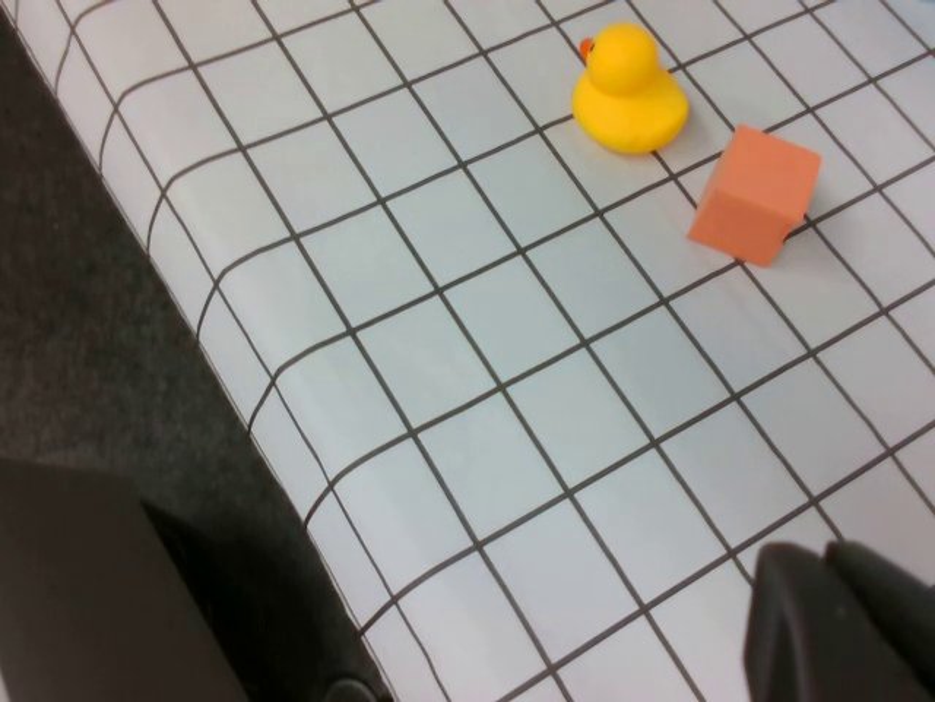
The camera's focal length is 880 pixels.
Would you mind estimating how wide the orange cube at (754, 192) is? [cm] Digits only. 3.9
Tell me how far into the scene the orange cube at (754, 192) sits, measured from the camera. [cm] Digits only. 35.1
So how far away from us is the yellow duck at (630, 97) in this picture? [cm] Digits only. 37.9
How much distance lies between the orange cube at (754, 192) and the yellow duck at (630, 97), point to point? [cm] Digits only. 6.9
